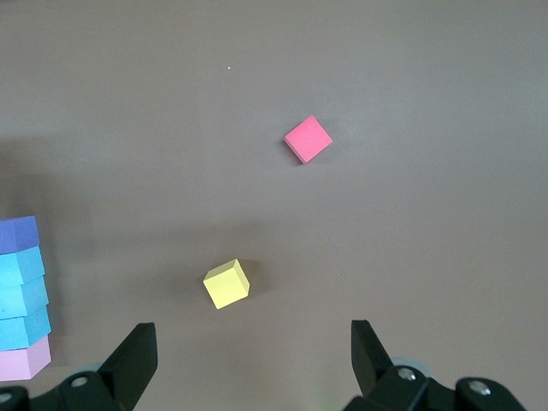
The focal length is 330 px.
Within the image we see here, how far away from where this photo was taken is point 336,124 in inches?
24.51

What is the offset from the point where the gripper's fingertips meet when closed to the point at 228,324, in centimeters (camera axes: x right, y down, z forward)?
(-8.6, 17.7, 50.4)

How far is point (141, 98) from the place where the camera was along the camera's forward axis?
61.9cm

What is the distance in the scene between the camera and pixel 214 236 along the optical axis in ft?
2.124

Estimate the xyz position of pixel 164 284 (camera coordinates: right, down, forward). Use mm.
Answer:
(-222, 155, 659)

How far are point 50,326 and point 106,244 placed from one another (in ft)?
0.697

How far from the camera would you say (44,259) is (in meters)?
0.654

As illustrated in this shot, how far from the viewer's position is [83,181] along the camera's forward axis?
63.7 cm

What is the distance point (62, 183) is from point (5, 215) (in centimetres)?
13.2

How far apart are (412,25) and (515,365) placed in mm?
705

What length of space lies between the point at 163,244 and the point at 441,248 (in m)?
0.547

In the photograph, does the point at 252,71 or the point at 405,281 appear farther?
the point at 405,281

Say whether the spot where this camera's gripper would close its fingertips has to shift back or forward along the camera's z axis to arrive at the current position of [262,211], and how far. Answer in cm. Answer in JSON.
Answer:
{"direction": "forward", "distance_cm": 47.8}

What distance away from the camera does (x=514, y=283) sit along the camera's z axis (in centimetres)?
65.5

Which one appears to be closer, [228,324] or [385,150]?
[385,150]

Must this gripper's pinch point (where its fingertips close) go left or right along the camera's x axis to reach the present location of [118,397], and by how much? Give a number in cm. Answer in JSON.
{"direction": "left", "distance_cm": 4.4}

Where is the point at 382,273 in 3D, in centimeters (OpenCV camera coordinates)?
(21.0, 13.2, 65.4)

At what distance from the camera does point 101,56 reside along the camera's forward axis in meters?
0.610

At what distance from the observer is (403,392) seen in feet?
0.314

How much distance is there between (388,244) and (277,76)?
38.4 centimetres

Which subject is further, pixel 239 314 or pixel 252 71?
pixel 239 314

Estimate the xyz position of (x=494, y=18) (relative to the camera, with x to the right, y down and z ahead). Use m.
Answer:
(0.398, -0.344, 0.599)

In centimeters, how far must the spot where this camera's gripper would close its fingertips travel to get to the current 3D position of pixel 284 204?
48.1

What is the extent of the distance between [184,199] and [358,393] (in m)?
0.533

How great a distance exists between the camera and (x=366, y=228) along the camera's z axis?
64.4cm
